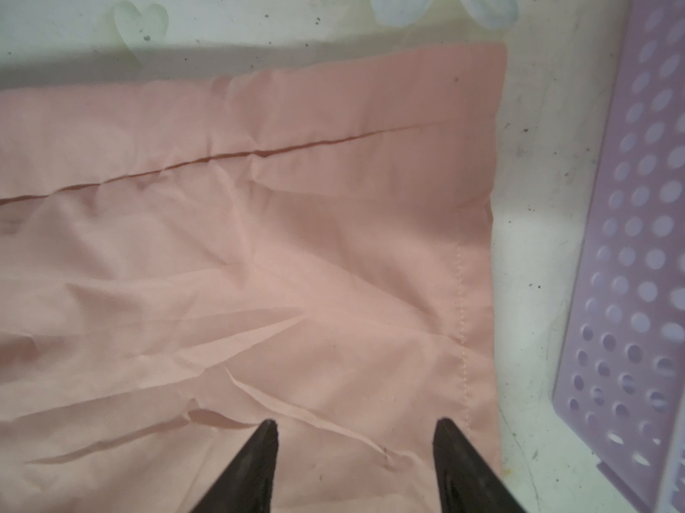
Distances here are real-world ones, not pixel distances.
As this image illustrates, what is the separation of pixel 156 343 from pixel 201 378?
0.114 ft

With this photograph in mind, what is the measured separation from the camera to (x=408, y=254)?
169mm

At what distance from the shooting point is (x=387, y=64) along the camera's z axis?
6.72 inches

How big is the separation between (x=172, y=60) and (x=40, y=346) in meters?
0.183

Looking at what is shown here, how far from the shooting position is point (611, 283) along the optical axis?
0.493 feet

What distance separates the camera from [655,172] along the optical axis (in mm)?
135

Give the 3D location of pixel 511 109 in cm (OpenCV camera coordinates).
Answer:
(10.5, -8.5, 17.8)

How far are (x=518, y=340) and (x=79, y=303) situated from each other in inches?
10.89

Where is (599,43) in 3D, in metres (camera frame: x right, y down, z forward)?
(0.156, -0.120, 0.173)

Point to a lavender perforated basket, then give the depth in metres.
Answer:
(665, 222), 0.126 metres

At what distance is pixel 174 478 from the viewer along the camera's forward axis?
193mm

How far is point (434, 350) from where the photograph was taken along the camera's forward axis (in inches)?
6.91

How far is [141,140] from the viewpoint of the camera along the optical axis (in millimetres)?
173

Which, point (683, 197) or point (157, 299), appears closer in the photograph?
point (683, 197)

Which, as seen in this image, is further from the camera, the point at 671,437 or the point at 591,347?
the point at 591,347

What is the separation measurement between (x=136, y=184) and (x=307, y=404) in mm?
160

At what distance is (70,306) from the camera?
0.588 feet

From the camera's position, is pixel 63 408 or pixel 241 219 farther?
pixel 63 408
